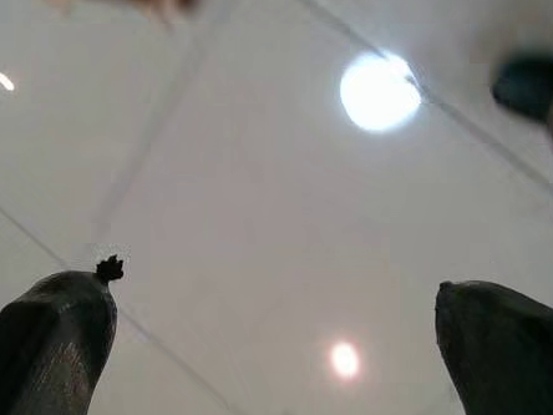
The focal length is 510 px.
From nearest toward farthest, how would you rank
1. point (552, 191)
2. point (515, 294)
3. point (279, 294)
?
1. point (515, 294)
2. point (552, 191)
3. point (279, 294)

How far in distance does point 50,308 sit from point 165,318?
34.63 inches

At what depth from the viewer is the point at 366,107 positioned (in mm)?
695

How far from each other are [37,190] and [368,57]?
635 millimetres

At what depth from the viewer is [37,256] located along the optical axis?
97.5cm

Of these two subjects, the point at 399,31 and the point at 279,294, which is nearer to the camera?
the point at 399,31

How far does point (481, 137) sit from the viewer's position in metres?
0.66

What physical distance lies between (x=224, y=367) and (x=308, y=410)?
0.545 feet

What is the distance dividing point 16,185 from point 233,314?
1.591 feet

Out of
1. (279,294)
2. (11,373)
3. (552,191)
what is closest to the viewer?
(11,373)

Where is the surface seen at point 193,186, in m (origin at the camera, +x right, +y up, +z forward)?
(-0.136, 0.034, 0.824)

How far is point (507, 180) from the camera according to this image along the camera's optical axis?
2.183ft

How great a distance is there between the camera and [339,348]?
2.684ft

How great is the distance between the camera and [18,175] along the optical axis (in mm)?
920

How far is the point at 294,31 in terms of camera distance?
693mm

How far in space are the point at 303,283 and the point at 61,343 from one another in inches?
29.68

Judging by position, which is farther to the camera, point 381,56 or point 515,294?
point 381,56

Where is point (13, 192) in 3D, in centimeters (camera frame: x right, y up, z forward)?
(-50.9, 3.0, 93.9)

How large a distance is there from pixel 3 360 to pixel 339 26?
2.218 ft

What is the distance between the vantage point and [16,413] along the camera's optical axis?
58mm

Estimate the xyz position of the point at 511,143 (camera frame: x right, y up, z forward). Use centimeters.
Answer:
(28.8, 7.7, 65.1)

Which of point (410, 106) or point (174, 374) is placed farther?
point (174, 374)

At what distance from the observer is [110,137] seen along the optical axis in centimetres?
84.0
